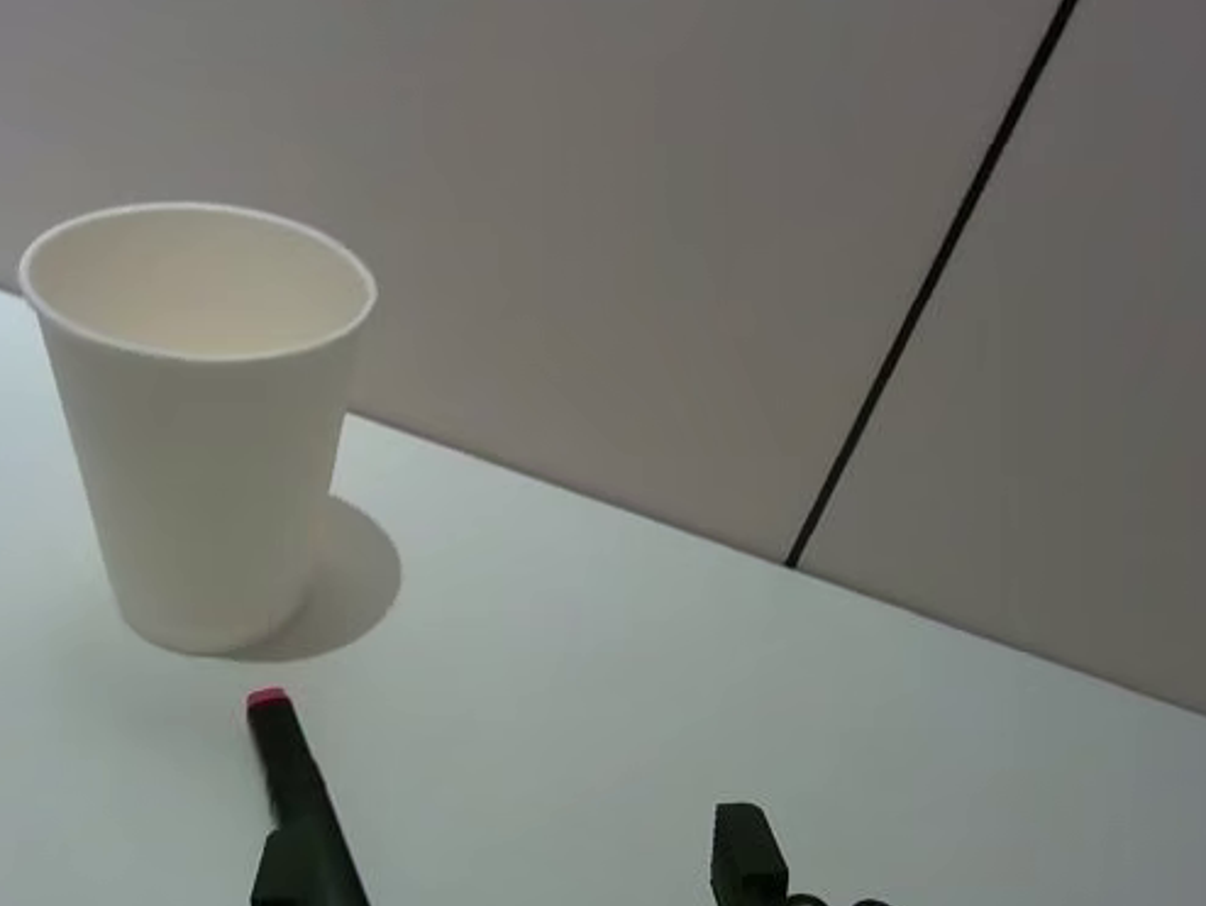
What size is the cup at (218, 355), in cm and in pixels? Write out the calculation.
Real size ≈ 12.6 cm
Edge pixels: (173, 203), (294, 608)
Apparent size = sqrt((294 - 173)^2 + (608 - 203)^2) = 423 px
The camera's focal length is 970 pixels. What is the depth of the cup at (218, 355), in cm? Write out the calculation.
Distance = focal length * real size / apparent size = 970 * 12.6 / 423 = 28.9 cm
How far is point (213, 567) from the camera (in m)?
0.28
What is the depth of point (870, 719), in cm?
32.9
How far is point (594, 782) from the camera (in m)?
0.29
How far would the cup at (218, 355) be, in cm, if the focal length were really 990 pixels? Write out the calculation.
Distance = focal length * real size / apparent size = 990 * 12.6 / 423 = 29.5 cm
